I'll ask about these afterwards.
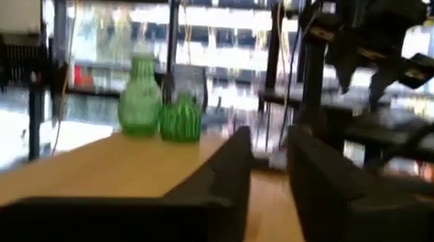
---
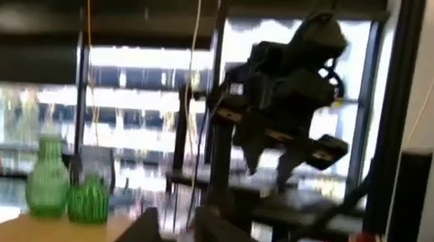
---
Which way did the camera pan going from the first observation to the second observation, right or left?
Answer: right
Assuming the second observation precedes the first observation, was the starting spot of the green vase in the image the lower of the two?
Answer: yes
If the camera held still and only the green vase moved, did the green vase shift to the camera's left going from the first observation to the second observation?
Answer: yes
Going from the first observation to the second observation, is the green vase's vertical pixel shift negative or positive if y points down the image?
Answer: positive
